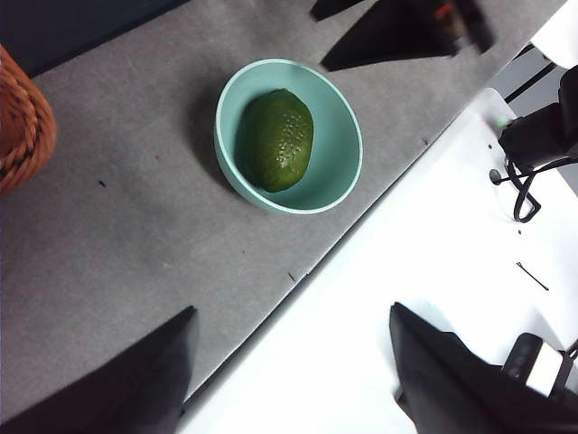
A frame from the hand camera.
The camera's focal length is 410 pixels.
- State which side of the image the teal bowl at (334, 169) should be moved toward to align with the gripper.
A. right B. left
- B.
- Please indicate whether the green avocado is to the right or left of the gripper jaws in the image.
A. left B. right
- A.
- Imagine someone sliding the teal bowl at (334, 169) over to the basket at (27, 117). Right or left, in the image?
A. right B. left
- B.
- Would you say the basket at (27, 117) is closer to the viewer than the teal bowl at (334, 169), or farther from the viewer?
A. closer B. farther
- A.
